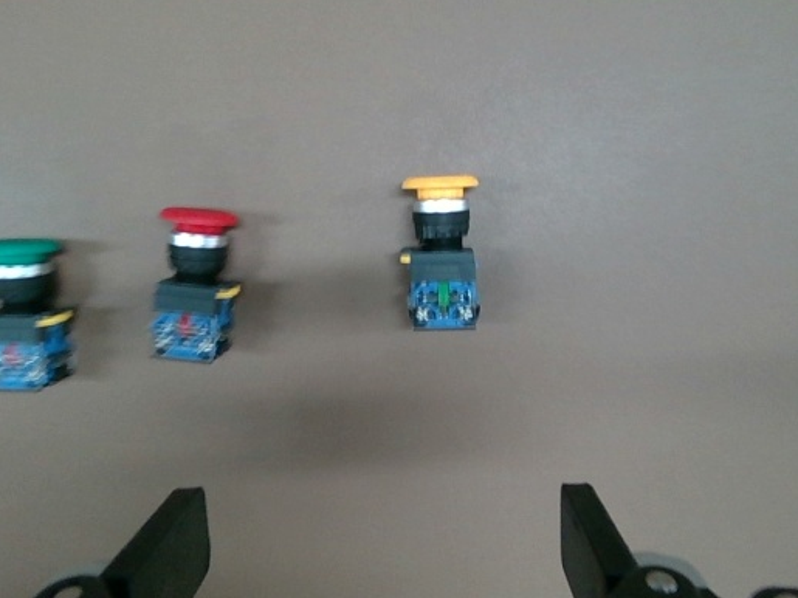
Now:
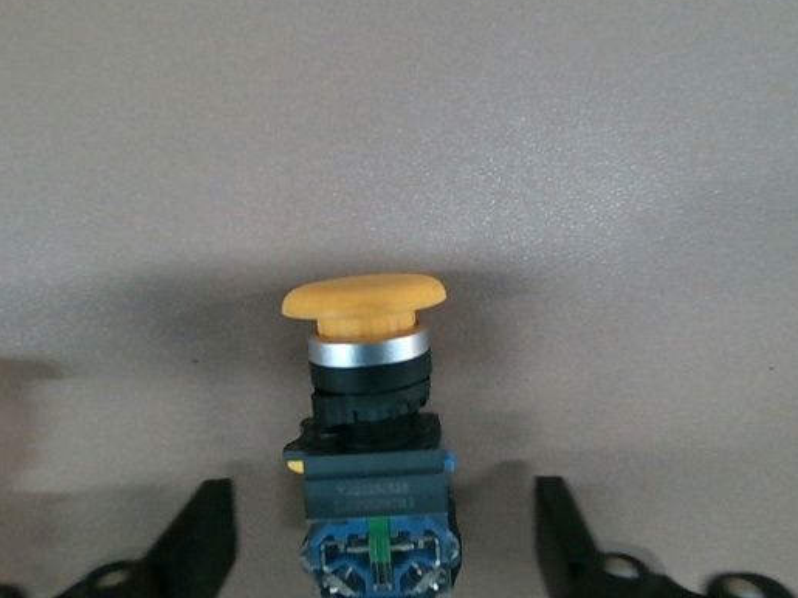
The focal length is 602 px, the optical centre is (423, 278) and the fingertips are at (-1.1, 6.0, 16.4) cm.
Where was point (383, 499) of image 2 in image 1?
[447, 274]
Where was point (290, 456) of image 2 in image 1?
[403, 253]
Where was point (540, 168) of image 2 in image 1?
[527, 127]
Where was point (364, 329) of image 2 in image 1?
[441, 195]
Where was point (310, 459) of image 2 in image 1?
[414, 254]
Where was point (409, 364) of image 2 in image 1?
[460, 213]
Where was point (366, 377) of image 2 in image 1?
[440, 217]
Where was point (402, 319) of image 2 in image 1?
[458, 192]
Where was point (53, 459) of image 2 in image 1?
[274, 265]
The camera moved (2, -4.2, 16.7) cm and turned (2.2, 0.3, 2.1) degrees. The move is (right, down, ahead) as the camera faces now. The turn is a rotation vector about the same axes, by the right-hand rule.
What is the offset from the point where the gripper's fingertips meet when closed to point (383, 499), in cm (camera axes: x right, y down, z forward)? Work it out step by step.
Same point in image 1: (447, 274)
Lens distortion: small
With the camera's turn undone = (447, 274) rotated by (-2.2, -0.3, -2.1) degrees = (444, 296)
Parallax in y = 296 - 499 = -203 px
Pixels from centre = 296 - 278 = 18 px
Depth = (focal length * move down - pixels from centre * move ahead) / parallax = (602 * (-4.2) - 18 * 16.7) / (-203) = (-2528.4 - 300.6) / (-203) = -2829 / (-203) = 13.9 cm
Right of the camera = (x - centre x) * depth / focal length = (383 - 423) * 13.9 / 602 = -0.9 cm
Down from the camera = (y - centre y) * depth / focal length = (499 - 278) * 13.9 / 602 = 5.1 cm
From the fingertips = (right, down, depth) - fingertips = (-0.9, 5.1, 13.9) - (-1.1, 6.0, 16.4) = (0.2, -0.9, -2.5) cm
Between the fingers? maybe
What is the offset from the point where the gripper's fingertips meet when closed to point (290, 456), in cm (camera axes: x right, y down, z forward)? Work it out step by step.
Same point in image 1: (403, 253)
Lens distortion: small
With the camera's turn undone = (403, 253) rotated by (-2.2, -0.3, -2.1) degrees = (399, 277)
Parallax in y = 277 - 456 = -179 px
Pixels from centre = 277 - 278 = -1 px
Depth = (focal length * move down - pixels from centre * move ahead) / parallax = (602 * (-4.2) - (-1) * 16.7) / (-179) = (-2528.4 - (-16.7)) / (-179) = -2511.7 / (-179) = 14.0 cm
Right of the camera = (x - centre x) * depth / focal length = (290 - 423) * 14.0 / 602 = -3.1 cm
Down from the camera = (y - centre y) * depth / focal length = (456 - 278) * 14.0 / 602 = 4.1 cm
From the fingertips = (right, down, depth) - fingertips = (-3.1, 4.1, 14.0) - (-1.1, 6.0, 16.4) = (-2.0, -1.9, -2.4) cm
Between the fingers? no
